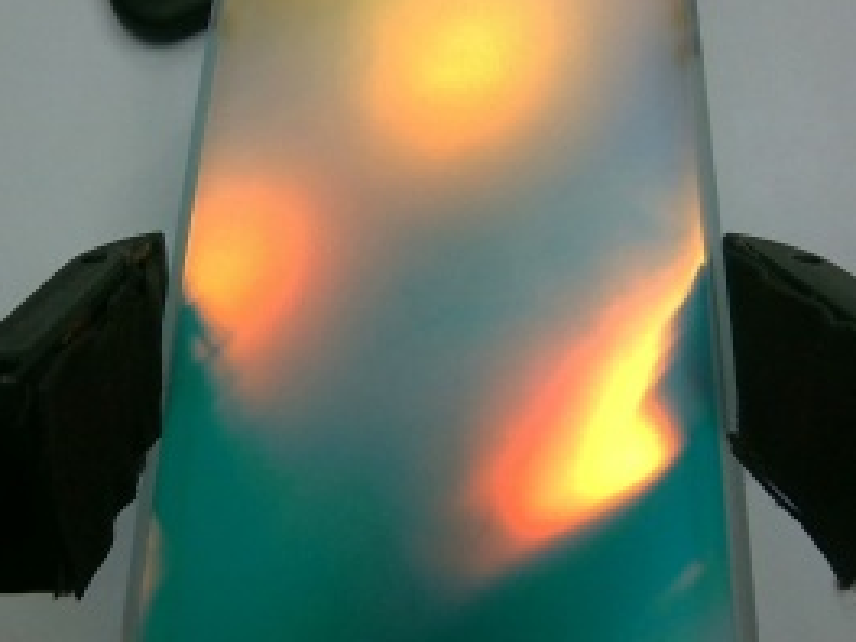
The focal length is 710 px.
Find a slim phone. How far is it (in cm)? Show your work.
Position in the image: (449, 267)
Edges: (186, 252), (718, 252)
Size in the image = 718 - 186 = 532 px
Real size ≈ 6.6 cm
Depth = focal length × real size / size in the image = 710 × 6.6 / 532 = 8.8 cm
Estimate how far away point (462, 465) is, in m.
0.079
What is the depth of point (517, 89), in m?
0.092
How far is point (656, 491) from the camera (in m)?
0.077
